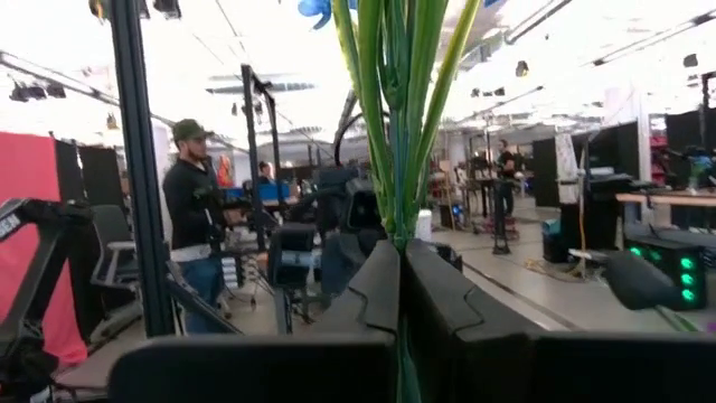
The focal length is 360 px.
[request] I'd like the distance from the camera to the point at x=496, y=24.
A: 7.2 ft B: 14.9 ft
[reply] B: 14.9 ft
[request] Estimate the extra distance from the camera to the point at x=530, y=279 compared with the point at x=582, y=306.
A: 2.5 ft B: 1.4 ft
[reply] A: 2.5 ft
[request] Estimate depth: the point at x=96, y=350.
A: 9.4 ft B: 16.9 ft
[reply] A: 9.4 ft
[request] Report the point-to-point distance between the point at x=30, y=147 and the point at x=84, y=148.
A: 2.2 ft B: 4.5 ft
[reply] A: 2.2 ft
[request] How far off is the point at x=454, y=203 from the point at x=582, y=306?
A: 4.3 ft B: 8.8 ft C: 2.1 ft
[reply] B: 8.8 ft
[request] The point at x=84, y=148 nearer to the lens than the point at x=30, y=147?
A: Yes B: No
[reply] B: No
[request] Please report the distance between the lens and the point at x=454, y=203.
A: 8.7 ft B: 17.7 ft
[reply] B: 17.7 ft
